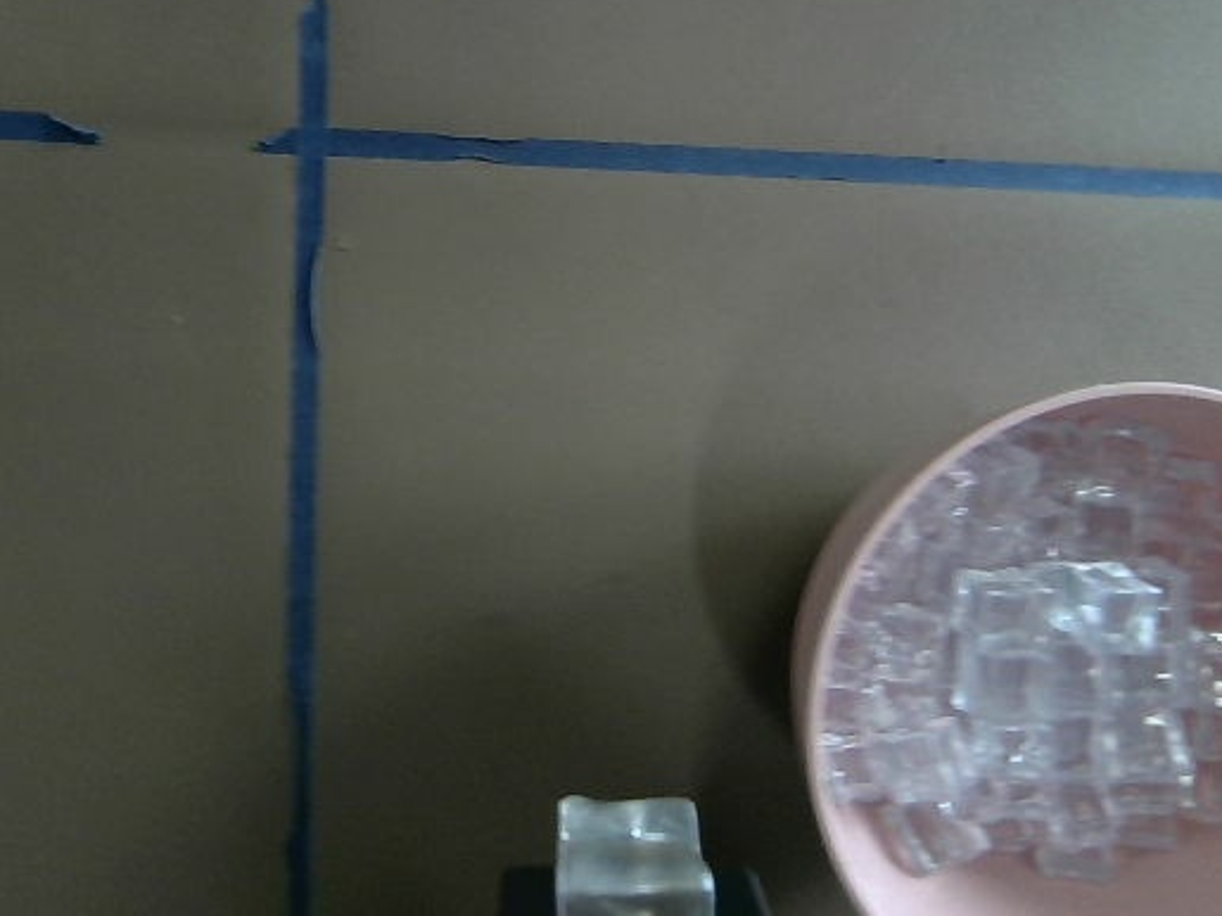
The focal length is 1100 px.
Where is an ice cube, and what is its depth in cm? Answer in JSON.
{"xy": [632, 860], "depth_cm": 15.3}
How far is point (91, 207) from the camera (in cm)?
38.7
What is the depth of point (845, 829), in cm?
36.7
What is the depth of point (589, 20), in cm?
39.7
